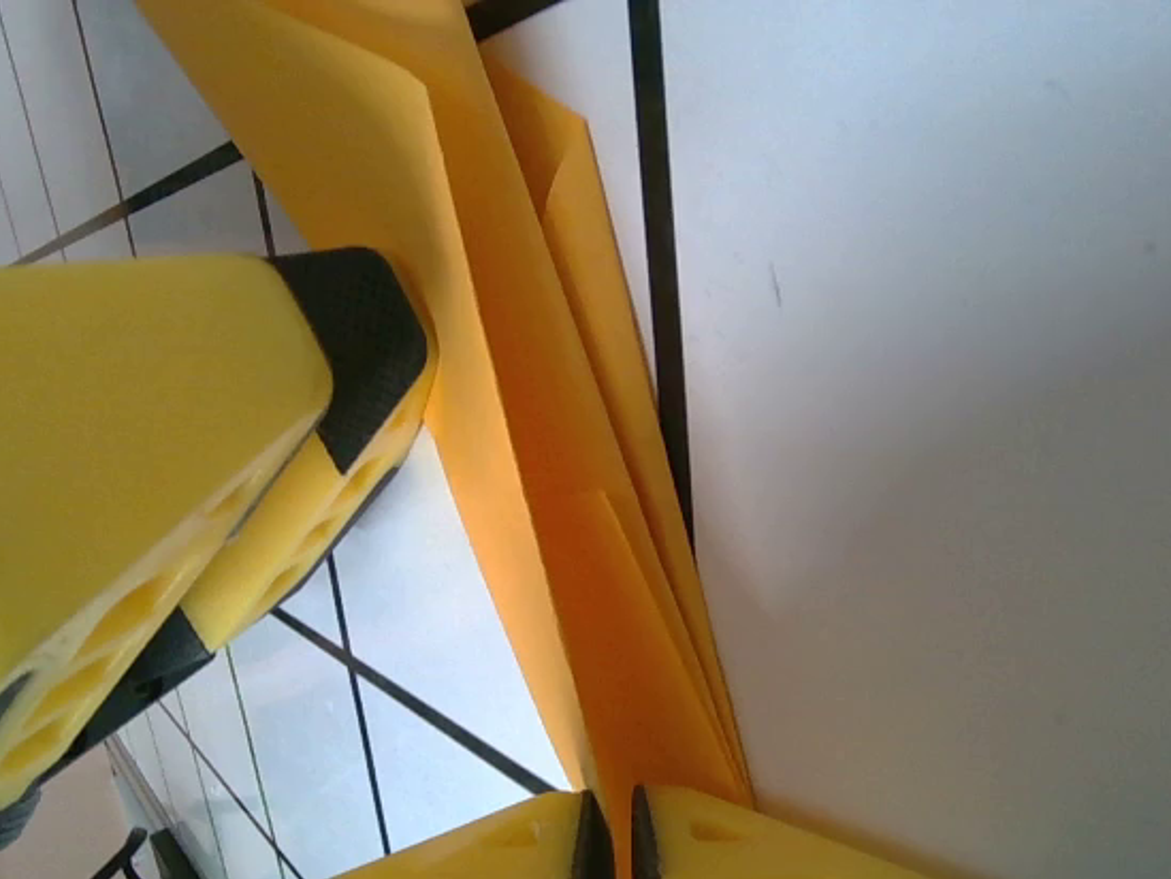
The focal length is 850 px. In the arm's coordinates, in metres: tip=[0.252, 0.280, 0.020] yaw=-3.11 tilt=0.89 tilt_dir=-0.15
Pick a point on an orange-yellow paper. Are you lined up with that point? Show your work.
Orange-yellow paper: at (357, 105)
Spot straight below the gripper: (615, 832)
Error right in the picture ≈ -0.031 m
Error up in the picture ≈ 0.076 m
Picture right, in the arm's axes = (cos(yaw), sin(yaw)) = (cos(-3.11), sin(-3.11)) = (-1.000, -0.032)
Picture up, in the arm's axes = (-sin(yaw), cos(yaw)) = (0.032, -1.000)
Move = error right × picture right + error up × picture up = -0.031 × (-1.000, -0.032) + 0.076 × (0.032, -1.000) = (0.033, -0.075) m
Target = tip + move = (0.252, 0.280) + (0.033, -0.075) = (0.285, 0.205) m
Length of the move = √(0.033² + (-0.075)²) = 0.082 m
Lined up (within 0.02 m)? 0.082 ≥ 0.02, so no
